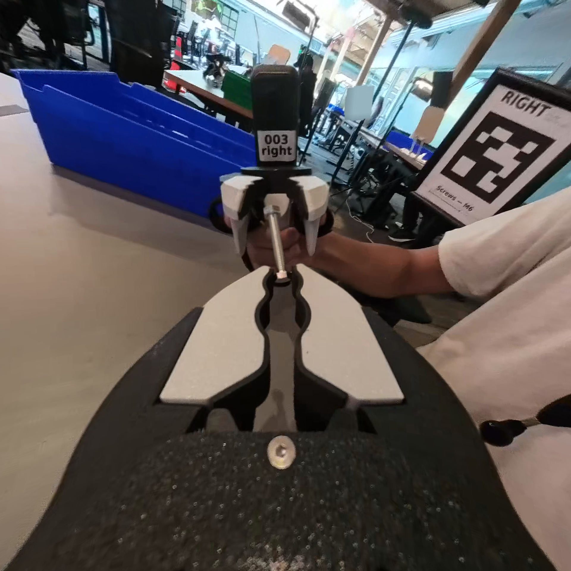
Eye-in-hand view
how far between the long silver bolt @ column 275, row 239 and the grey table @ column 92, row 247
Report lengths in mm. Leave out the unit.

251

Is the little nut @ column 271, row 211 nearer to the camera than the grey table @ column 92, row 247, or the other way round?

little nut

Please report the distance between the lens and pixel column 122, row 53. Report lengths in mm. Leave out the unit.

1546

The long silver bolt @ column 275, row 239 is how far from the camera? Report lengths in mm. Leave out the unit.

132

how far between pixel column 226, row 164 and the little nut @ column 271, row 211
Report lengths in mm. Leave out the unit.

235

